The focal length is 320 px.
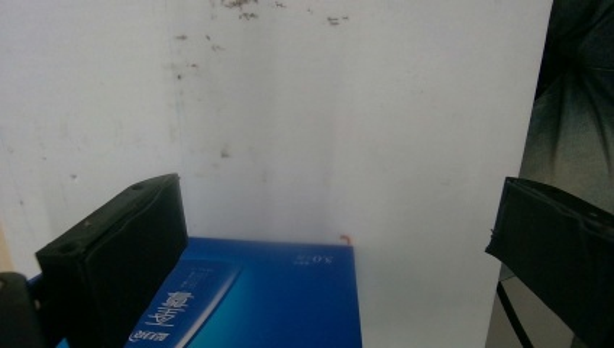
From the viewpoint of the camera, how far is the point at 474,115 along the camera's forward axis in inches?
10.17

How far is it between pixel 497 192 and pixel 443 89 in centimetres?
10.3

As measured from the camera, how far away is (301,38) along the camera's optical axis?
0.253m

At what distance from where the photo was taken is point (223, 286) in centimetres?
23.2

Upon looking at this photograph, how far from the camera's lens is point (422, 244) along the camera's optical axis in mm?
292

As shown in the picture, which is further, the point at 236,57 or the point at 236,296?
the point at 236,57

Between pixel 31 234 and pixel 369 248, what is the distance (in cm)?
34.7

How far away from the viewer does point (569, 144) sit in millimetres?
372

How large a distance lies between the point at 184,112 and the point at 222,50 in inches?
2.50

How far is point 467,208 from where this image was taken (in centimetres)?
28.0

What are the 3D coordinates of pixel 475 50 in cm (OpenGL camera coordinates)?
(13.2, 9.8, -24.5)

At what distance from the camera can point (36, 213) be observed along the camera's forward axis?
1.040 feet

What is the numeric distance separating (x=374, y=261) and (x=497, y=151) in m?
0.146

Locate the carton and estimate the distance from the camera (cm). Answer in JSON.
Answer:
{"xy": [275, 297], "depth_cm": 22.2}

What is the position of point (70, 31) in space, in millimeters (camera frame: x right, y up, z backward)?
(-202, 122, -266)

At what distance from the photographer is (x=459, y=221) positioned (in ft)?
0.930

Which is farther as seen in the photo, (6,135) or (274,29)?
(6,135)

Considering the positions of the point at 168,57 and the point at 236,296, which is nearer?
the point at 236,296
